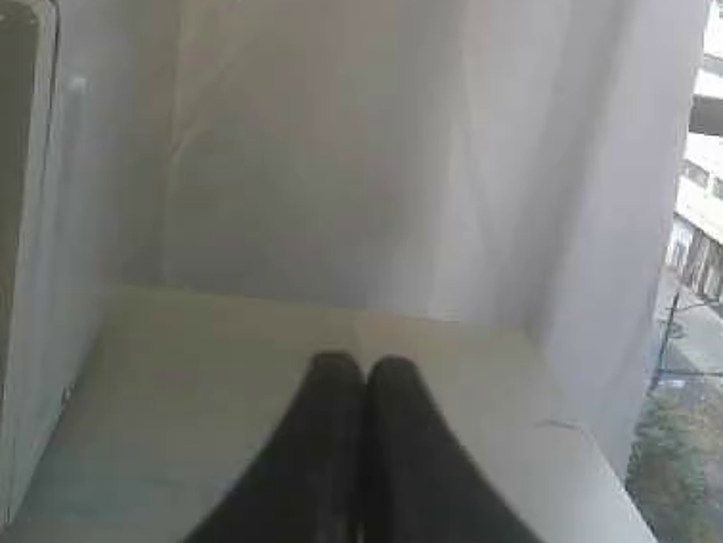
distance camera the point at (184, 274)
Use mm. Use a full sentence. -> The point at (184, 274) has a depth from the camera of 862 mm.
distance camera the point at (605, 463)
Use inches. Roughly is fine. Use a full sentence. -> Along the camera's viewing axis, the point at (605, 463) is 26 in out.
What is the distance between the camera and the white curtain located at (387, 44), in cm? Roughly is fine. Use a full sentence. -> The distance from the camera to the white curtain located at (387, 44) is 80 cm.
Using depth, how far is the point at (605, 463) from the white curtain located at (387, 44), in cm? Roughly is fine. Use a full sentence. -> The point at (605, 463) and the white curtain located at (387, 44) are 38 cm apart.
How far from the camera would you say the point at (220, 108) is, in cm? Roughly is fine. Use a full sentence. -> The range from the camera to the point at (220, 108) is 81 cm.
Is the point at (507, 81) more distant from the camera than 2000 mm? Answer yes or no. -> no
